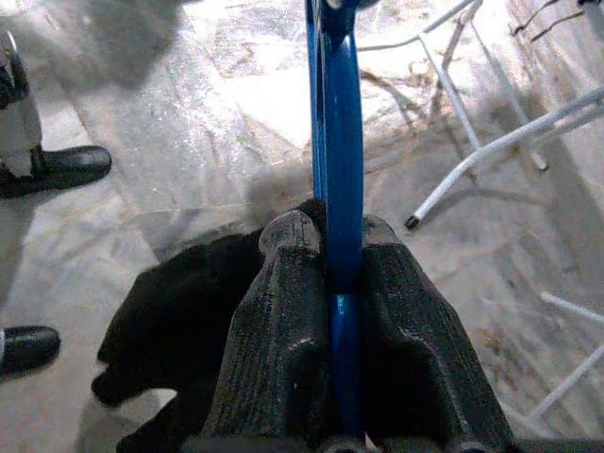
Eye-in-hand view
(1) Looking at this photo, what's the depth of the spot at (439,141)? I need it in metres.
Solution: roughly 1.030 metres
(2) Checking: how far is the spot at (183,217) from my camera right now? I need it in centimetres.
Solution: roughly 73.2 centimetres
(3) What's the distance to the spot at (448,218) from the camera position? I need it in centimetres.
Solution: roughly 97.5 centimetres
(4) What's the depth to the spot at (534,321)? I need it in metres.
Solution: roughly 0.997 metres
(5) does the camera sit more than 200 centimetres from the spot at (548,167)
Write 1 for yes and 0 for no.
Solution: 0
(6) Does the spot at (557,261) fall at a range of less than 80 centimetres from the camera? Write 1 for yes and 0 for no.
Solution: 0
